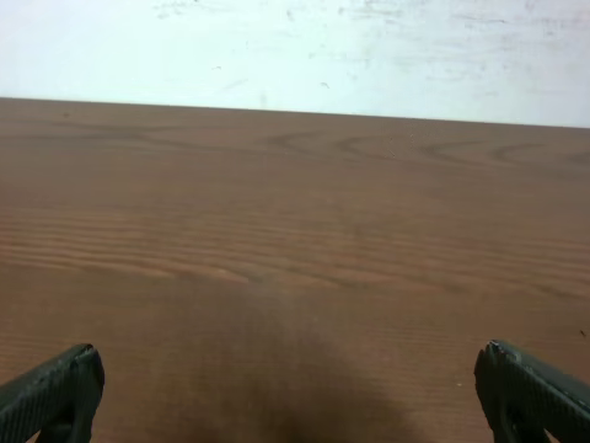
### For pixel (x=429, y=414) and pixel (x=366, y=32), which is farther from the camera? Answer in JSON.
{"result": "pixel (x=366, y=32)"}

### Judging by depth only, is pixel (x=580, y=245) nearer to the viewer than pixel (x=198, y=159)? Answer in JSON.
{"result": true}

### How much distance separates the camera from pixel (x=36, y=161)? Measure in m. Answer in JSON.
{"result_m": 0.459}

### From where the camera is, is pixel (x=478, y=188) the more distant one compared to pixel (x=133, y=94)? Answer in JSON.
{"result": false}

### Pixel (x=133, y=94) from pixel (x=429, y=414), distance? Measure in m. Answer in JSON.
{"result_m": 0.570}

